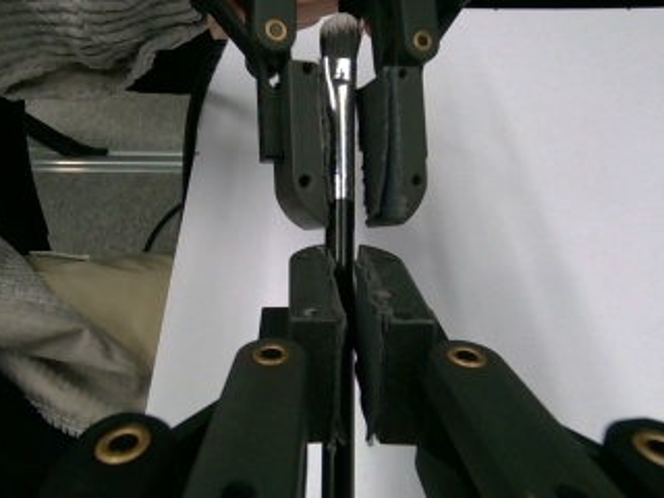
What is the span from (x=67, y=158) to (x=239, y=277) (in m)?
1.077

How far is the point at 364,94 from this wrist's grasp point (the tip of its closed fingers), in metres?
0.051

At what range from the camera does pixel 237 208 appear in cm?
26.5

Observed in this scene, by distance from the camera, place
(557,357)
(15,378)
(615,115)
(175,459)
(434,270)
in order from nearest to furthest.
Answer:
(175,459) < (557,357) < (434,270) < (15,378) < (615,115)

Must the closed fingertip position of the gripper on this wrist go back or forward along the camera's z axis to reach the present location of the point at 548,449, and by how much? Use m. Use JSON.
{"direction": "back", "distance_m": 0.062}

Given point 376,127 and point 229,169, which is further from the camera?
point 229,169

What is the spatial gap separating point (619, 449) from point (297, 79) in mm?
94

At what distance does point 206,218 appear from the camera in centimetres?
25.8

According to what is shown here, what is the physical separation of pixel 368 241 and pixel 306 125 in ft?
0.501

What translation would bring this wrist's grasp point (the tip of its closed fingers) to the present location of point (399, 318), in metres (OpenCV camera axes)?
(0.011, 0.004, -0.041)

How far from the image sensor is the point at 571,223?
27.3cm

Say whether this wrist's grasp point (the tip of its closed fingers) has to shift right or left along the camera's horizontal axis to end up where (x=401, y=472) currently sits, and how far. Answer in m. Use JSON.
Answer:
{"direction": "right", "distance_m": 0.028}

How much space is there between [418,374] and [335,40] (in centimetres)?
8.3

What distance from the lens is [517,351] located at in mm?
220

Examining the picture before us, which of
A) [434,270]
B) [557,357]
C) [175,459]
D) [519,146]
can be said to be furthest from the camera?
[519,146]

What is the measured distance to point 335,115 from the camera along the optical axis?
10.7cm

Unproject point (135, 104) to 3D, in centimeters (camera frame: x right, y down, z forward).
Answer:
(-55.8, -41.1, 123.8)

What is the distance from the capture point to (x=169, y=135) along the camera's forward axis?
45.79 inches

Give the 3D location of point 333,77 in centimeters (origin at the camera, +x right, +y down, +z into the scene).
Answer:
(0.0, -4.2, 11.0)

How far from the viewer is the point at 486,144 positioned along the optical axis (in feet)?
1.025

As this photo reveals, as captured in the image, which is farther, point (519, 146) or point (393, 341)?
point (519, 146)

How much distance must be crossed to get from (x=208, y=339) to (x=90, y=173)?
3.423 ft

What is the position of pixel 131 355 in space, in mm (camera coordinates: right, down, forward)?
(-139, 74, 301)

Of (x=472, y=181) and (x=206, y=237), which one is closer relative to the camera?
(x=206, y=237)

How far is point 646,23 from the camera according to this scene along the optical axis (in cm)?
42.0

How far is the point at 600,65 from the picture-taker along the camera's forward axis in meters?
0.378
